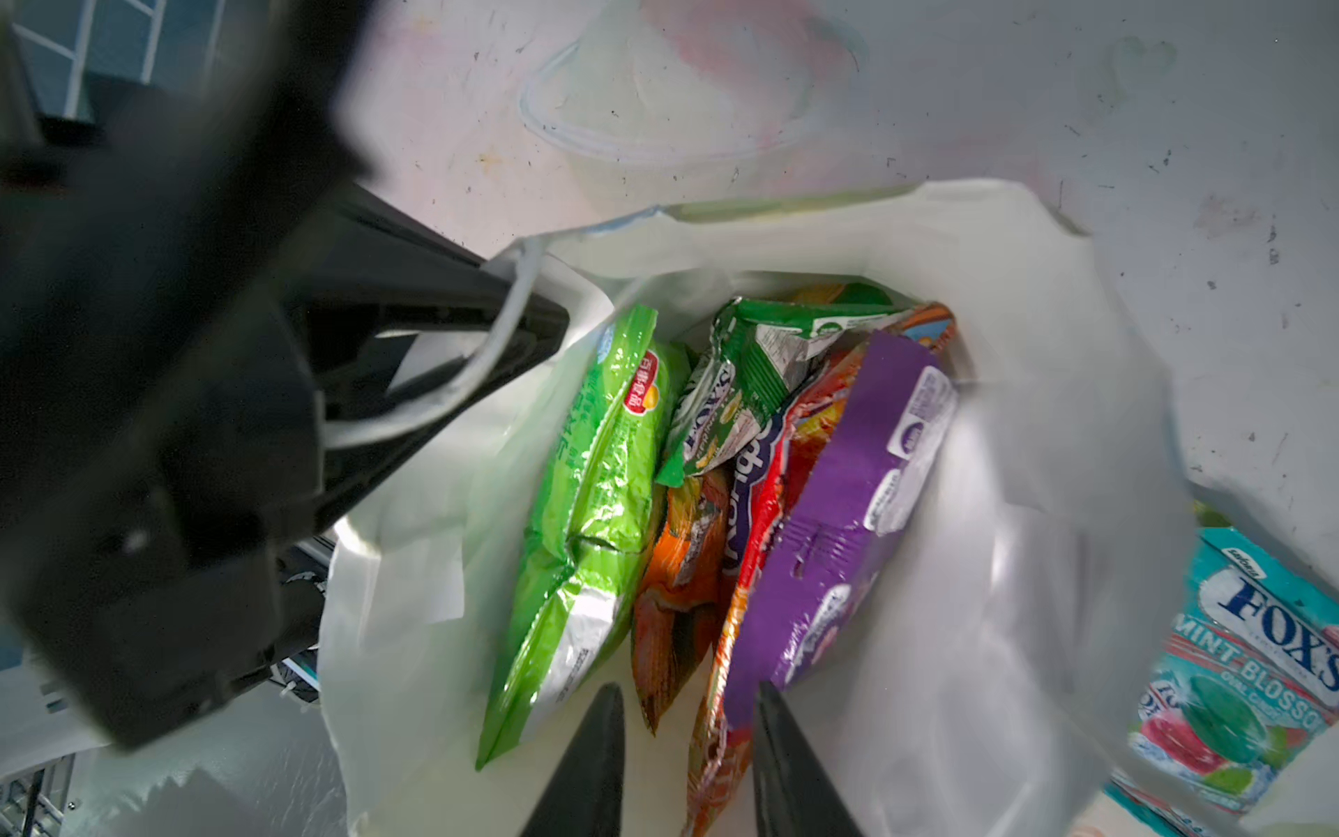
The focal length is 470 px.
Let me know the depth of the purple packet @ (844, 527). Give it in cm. 15.4 centimetres.
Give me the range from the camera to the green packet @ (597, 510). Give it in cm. 17.9 centimetres.
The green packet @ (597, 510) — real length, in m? 0.160 metres.
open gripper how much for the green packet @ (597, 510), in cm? 5.0 centimetres.
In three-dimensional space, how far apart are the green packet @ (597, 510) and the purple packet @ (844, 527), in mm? 88 millimetres.
